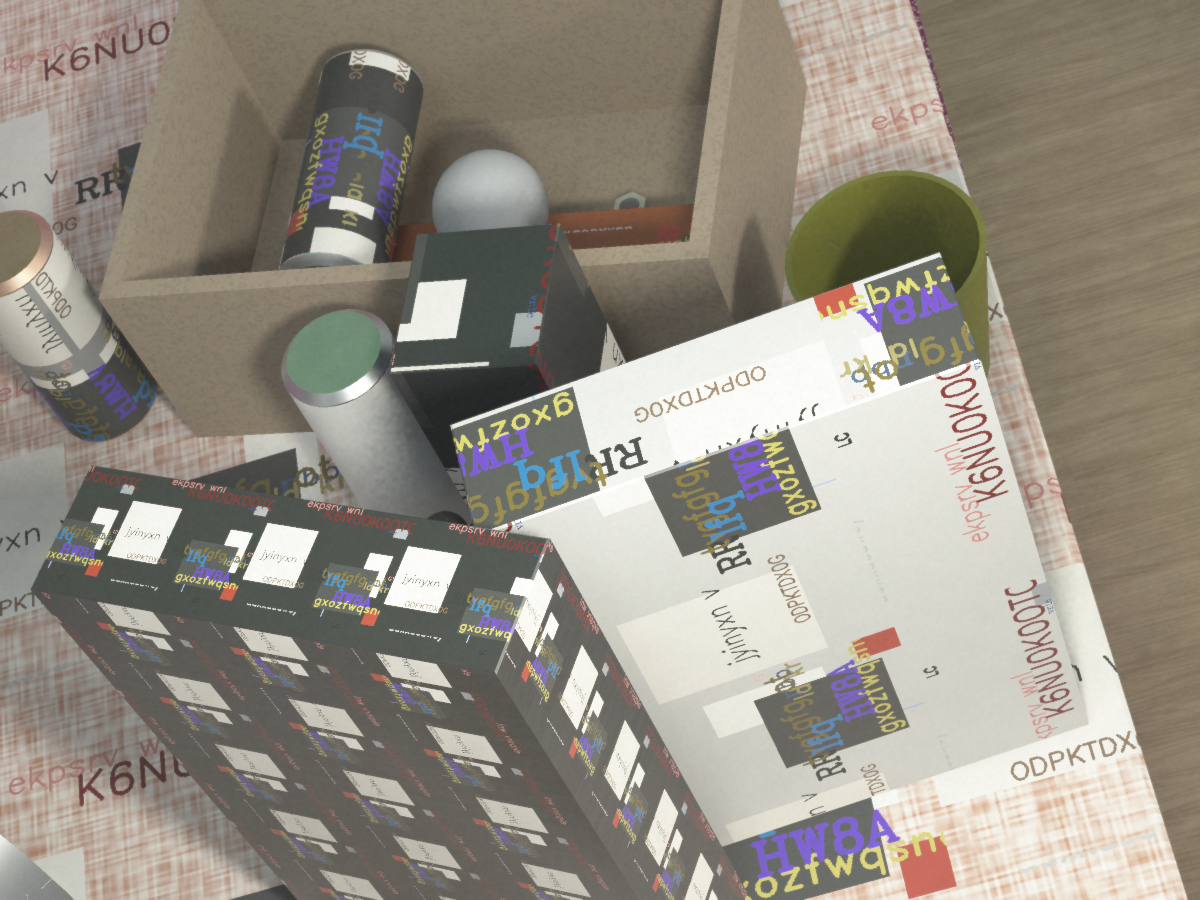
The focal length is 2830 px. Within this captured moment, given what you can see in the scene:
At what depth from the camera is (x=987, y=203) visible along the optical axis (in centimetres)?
253.9

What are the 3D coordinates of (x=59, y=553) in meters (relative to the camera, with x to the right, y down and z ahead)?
(-0.198, 0.038, 1.038)

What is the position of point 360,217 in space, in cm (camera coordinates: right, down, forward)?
(-11.7, -11.3, 137.9)

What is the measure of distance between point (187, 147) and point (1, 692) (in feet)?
0.94

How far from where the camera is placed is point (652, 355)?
1.04 meters

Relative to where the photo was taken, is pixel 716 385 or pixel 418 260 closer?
pixel 716 385

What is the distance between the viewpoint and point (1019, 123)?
257.9 cm

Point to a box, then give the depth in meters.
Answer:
(380, 696), 1.008 meters

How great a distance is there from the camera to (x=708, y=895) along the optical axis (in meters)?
1.17

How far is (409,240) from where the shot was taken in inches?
55.78

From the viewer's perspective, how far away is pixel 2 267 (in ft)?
4.44

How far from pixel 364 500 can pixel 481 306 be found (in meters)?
0.17

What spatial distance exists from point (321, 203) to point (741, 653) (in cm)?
38.8

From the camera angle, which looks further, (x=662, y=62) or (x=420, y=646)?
(x=662, y=62)

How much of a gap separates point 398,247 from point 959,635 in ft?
1.36

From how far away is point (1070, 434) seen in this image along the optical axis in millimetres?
2379

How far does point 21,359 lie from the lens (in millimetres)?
1397

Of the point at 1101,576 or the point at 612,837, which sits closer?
the point at 612,837
